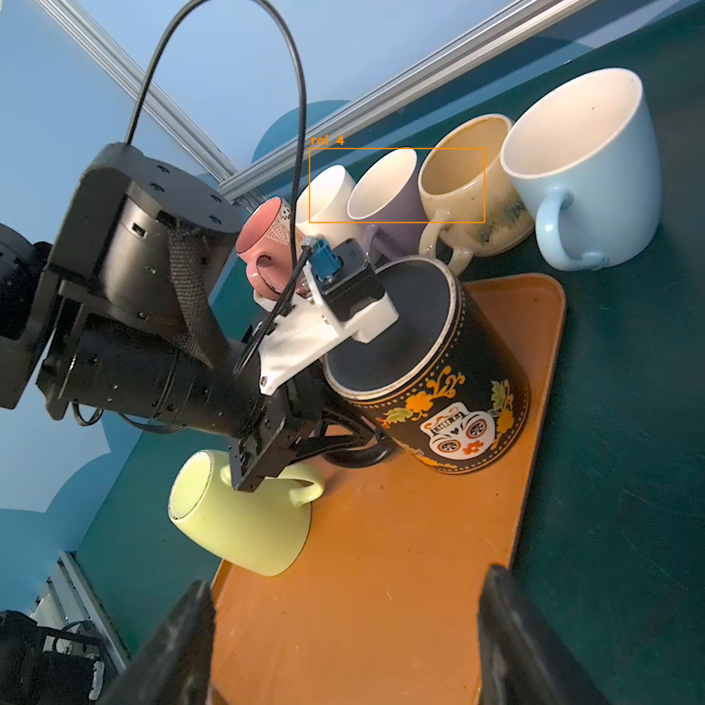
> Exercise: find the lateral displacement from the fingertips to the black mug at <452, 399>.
right by 74 mm
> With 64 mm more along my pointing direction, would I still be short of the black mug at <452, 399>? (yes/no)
yes
